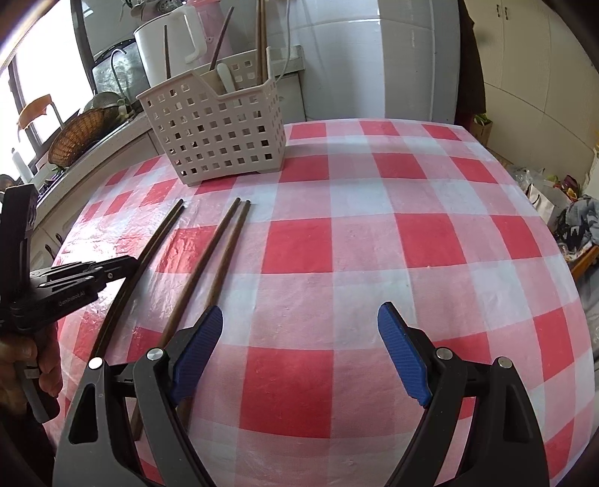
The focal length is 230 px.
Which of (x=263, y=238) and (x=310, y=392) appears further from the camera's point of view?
(x=263, y=238)

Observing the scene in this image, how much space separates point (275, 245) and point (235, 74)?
231mm

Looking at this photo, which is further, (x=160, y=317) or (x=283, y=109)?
(x=283, y=109)

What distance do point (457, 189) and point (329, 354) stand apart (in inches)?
8.58

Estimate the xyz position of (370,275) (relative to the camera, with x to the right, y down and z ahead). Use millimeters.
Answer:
(51, 21, 164)

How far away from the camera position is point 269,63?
8.03 inches

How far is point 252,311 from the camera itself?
0.160 meters

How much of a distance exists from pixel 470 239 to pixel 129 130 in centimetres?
66.1

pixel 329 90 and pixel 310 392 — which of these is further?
pixel 329 90

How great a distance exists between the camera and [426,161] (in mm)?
247

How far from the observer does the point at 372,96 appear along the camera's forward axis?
15.79 inches

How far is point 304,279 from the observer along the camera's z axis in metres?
0.171

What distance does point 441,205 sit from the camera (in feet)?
0.648

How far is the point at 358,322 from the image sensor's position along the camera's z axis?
14.4cm

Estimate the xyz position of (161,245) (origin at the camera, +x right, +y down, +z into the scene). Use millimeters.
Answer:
(-152, -2, 220)

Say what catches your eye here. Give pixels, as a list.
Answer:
- counter [93, 149]

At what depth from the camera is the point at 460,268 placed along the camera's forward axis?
15.3 centimetres

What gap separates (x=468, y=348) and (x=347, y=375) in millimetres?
86
